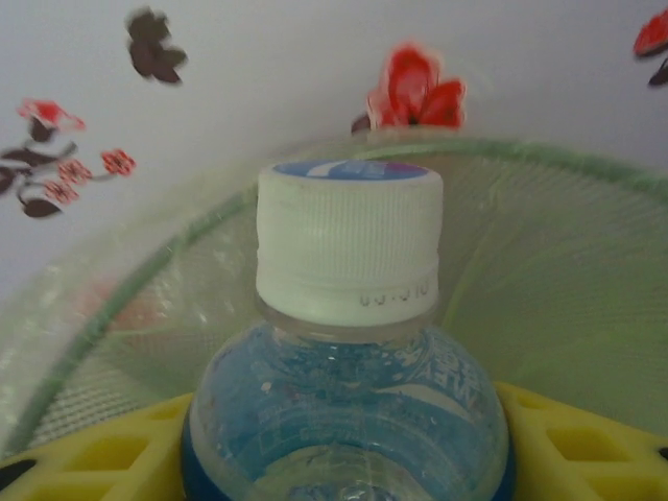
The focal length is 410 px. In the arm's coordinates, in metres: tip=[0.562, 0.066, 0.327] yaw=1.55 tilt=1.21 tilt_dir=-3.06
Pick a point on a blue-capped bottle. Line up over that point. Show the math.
Blue-capped bottle: pixel (344, 399)
Where the gripper would land: (344, 410)
Offset right in the image ≈ 0.007 m
Offset up in the image ≈ -0.008 m, after correcting for the viewing angle (in raw pixels, the point is above the landing spot)
Image right, in the arm's axes = (cos(yaw), sin(yaw)) = (cos(1.55), sin(1.55)) = (0.021, 1.000)
Image up, in the arm's axes = (-sin(yaw), cos(yaw)) = (-1.000, 0.021)
Move = offset right × image right + offset up × image up = 0.007 × (0.021, 1.000) + (-0.008) × (-1.000, 0.021) = (0.008, 0.007) m
Goal = tip + move = (0.562, 0.066) + (0.008, 0.007) = (0.570, 0.073) m
Distance to move = √(0.008² + 0.007²) = 0.011 m
Lined up already (within 0.02 m)? 0.011 < 0.02, so yes
